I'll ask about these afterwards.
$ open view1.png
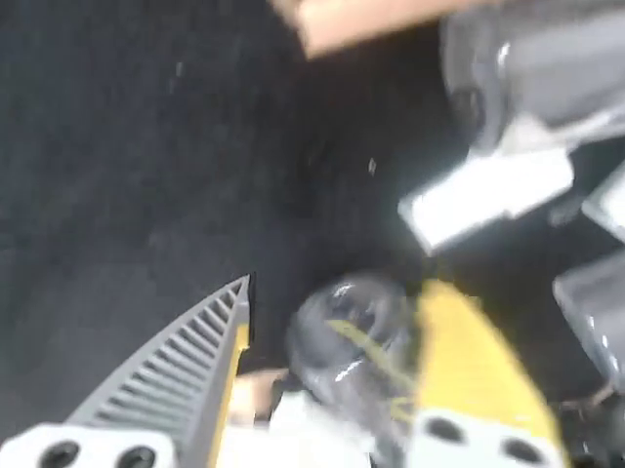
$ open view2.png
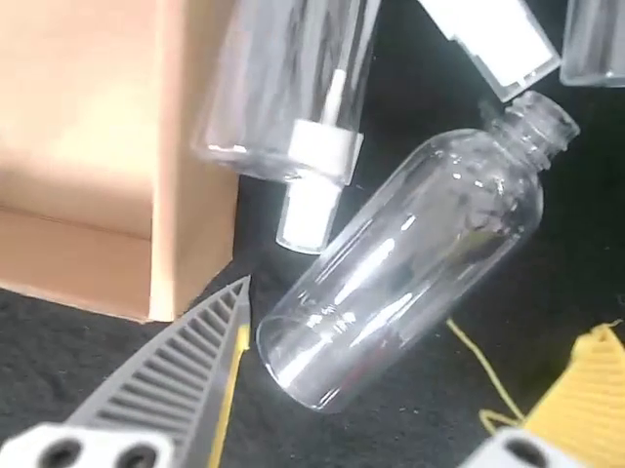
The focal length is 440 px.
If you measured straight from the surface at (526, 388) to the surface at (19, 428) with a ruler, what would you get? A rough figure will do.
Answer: 26 cm
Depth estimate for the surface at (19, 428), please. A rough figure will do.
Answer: 25 cm
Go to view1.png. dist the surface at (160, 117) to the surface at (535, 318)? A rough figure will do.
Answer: 15 cm
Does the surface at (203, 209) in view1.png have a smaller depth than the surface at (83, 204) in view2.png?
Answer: yes
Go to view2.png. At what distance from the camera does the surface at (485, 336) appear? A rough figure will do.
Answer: 17 cm
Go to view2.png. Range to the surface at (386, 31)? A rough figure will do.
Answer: 15 cm
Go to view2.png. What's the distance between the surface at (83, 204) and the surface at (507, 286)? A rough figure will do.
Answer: 18 cm
